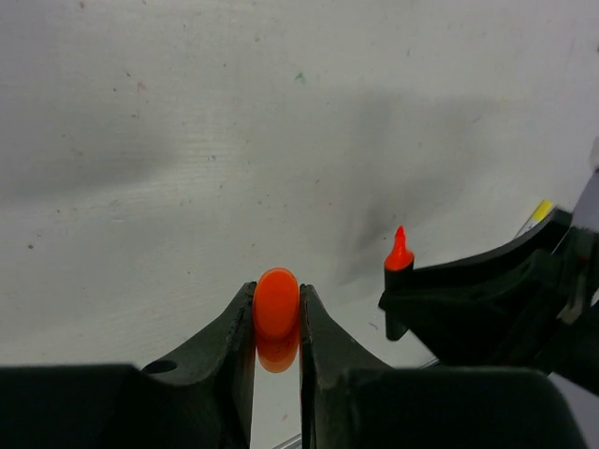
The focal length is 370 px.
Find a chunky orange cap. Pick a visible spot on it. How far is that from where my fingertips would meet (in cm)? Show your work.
Where the fingertips would meet: at (285, 287), depth ≈ 14.8 cm
Chunky orange cap: at (276, 303), depth ≈ 12.1 cm
Ahead = object depth - fingertip depth = 12.1 - 14.8 = -2.7 cm
Right of the fingertips ≈ -0.1 cm
Down from the fingertips ≈ 0.1 cm
Distance = sqrt(ahead^2 + right^2 + down^2) = sqrt((-2.7)^2 + (-0.1)^2 + 0.1^2) = 2.7 cm
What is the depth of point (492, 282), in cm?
21.5
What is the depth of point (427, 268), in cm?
26.4
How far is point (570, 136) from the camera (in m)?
0.455
